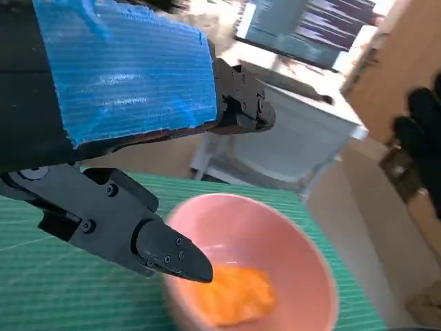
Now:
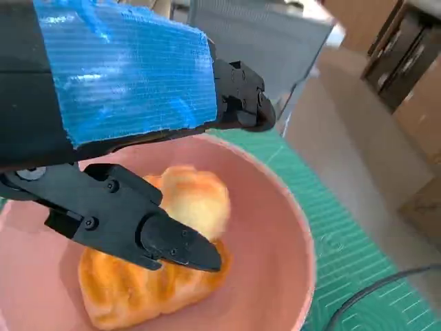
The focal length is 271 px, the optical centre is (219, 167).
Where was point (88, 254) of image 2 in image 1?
hidden
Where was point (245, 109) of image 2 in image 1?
on the gripper
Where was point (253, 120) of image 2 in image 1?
on the gripper
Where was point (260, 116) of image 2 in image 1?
on the gripper
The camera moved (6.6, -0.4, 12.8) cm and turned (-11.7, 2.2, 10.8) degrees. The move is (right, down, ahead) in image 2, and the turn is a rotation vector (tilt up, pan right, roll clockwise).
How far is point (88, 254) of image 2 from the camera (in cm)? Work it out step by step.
Same point in image 1: hidden, so can't triangulate
Estimated depth ≈ 18.4 cm
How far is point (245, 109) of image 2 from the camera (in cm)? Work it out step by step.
Same point in image 1: it moves with the camera, so can't triangulate
Estimated depth ≈ 10.8 cm
